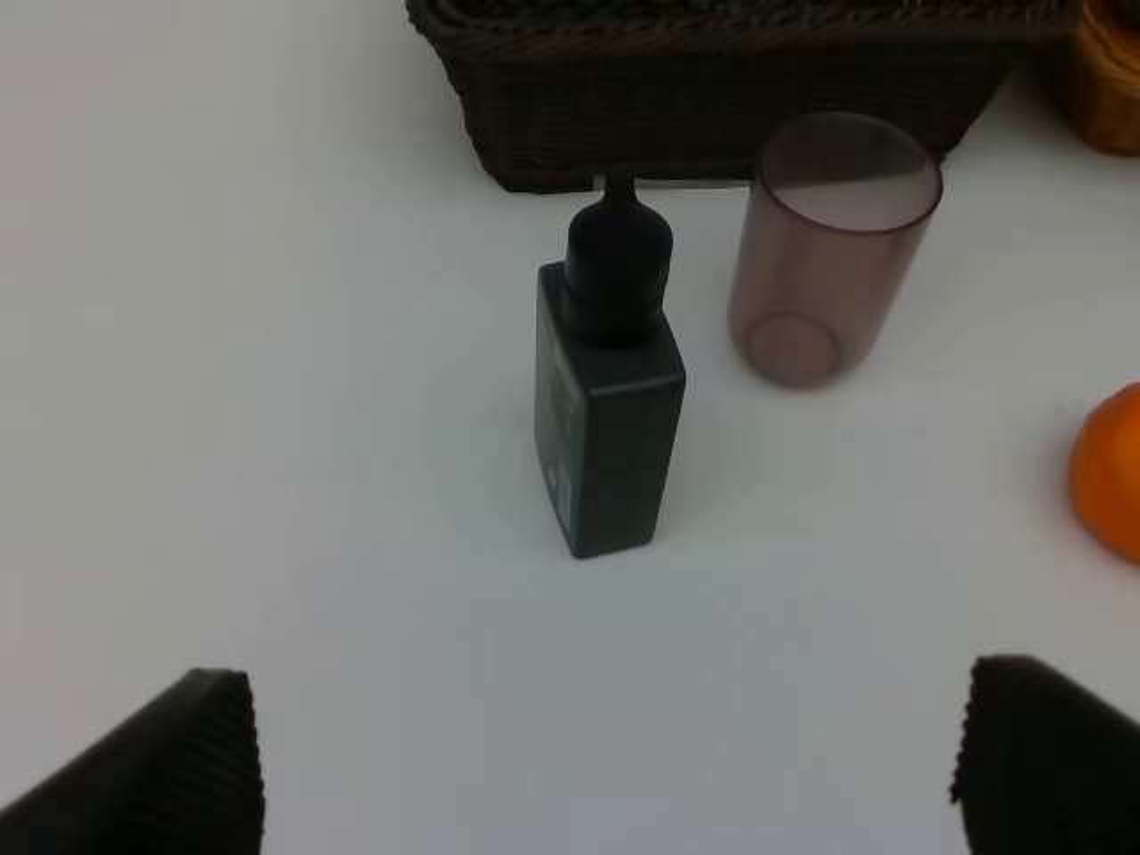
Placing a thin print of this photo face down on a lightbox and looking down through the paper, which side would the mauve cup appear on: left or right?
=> Left.
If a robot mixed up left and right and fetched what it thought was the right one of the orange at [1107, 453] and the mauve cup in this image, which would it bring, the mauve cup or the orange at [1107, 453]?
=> The mauve cup.
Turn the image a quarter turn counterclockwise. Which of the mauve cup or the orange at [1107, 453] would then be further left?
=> The mauve cup.
